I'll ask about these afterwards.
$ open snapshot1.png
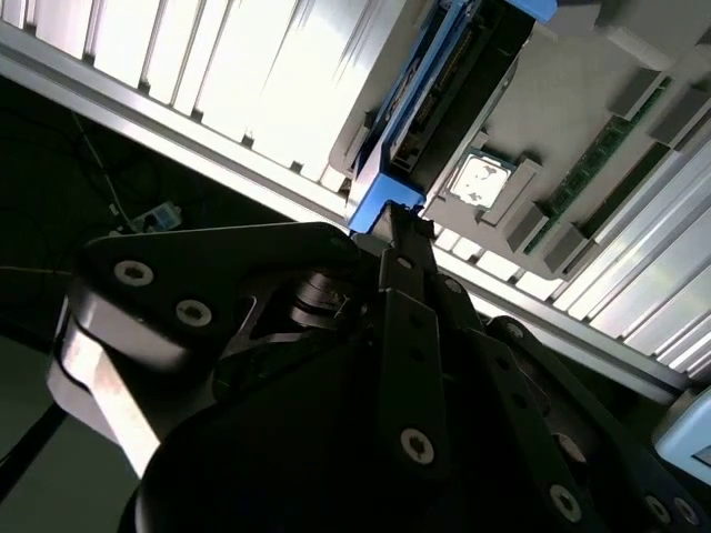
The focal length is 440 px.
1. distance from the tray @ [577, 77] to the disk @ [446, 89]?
7.1 inches
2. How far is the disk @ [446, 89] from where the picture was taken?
6.0 inches
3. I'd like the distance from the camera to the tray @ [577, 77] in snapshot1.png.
11.1 inches
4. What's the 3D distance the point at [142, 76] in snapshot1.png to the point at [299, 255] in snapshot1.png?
10.7 inches
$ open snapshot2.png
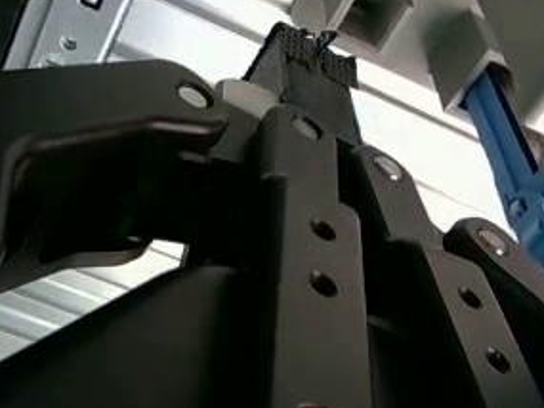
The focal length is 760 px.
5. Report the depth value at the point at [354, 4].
13.6 inches
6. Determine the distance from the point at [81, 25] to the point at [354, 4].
7.3 inches
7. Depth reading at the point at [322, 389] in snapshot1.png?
3.0 inches
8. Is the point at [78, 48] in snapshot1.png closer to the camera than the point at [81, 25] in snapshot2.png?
no
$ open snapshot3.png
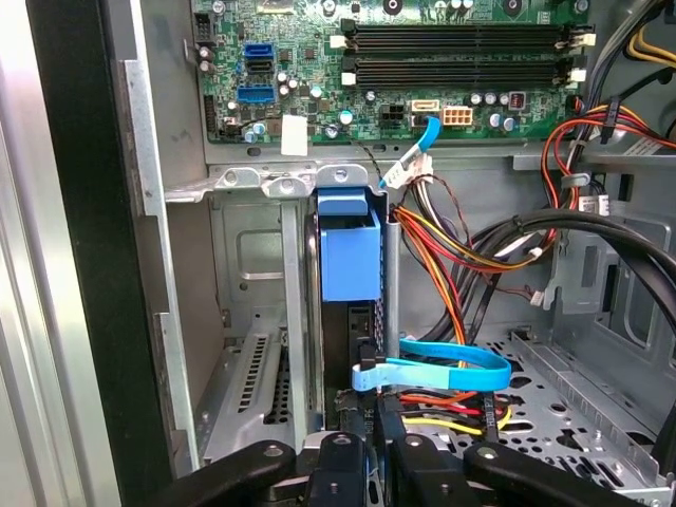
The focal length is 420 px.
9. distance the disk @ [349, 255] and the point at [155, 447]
3.7 inches
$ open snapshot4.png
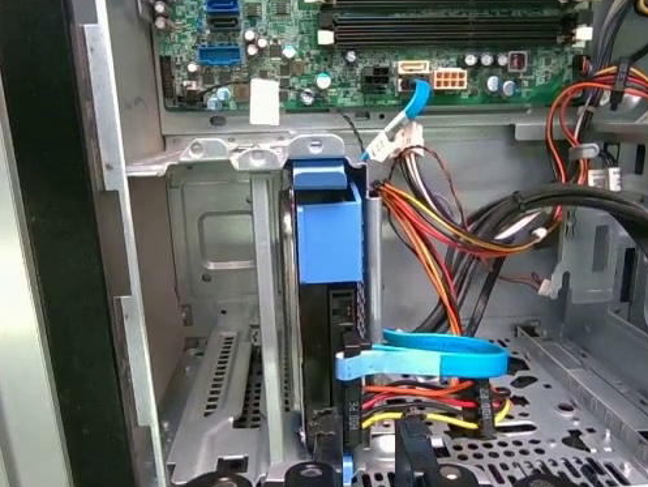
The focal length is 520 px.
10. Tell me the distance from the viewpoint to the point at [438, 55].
11.4 inches
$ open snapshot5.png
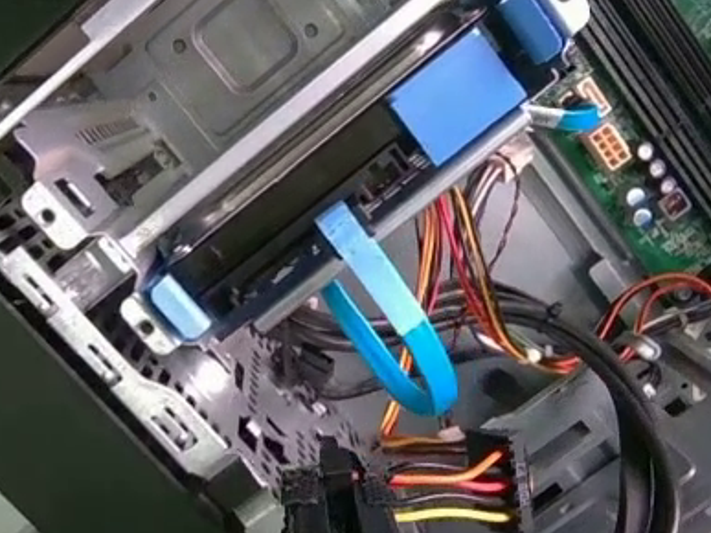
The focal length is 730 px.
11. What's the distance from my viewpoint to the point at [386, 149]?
6.9 inches
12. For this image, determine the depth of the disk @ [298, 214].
7.0 inches
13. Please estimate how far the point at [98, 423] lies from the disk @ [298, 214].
2.7 inches
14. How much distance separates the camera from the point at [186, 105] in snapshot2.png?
4.3 inches
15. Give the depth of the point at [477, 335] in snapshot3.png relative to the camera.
12.8 inches
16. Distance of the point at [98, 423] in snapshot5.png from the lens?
6.5 inches
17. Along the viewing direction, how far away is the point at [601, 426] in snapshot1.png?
3.8 inches
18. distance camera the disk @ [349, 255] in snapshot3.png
5.8 inches
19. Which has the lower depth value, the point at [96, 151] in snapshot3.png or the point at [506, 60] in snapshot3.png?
the point at [96, 151] in snapshot3.png
